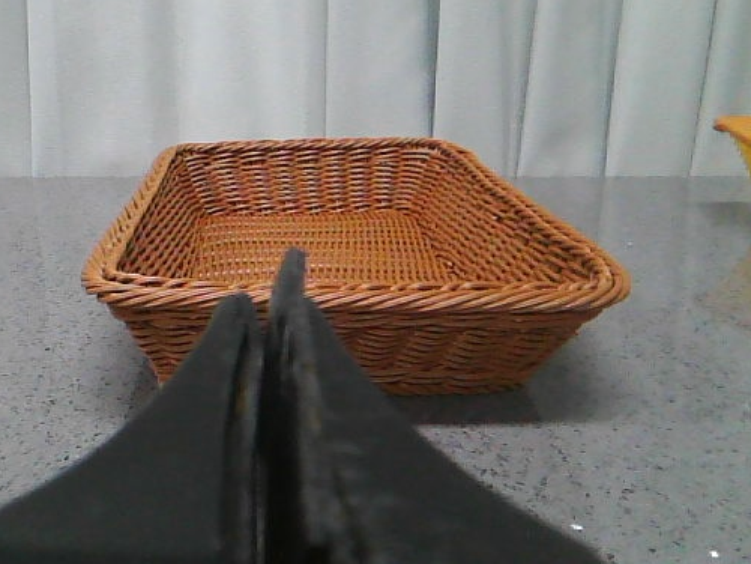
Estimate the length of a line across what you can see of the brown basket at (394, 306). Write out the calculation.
Actual span ≈ 24.2 cm
Opposite edges: (91, 250), (629, 277)
Span in the image = √((629 − 91)² + (277 − 250)²) = 539 px
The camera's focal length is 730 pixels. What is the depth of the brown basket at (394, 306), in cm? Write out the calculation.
Depth = focal length × actual span ÷ span in the image = 730 × 24.2 ÷ 539 = 32.8 cm
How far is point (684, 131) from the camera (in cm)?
80.2
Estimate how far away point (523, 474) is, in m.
0.294
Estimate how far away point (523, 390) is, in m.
0.358
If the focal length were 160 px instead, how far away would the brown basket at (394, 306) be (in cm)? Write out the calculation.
Depth = focal length × actual span ÷ span in the image = 160 × 24.2 ÷ 539 = 7.2 cm
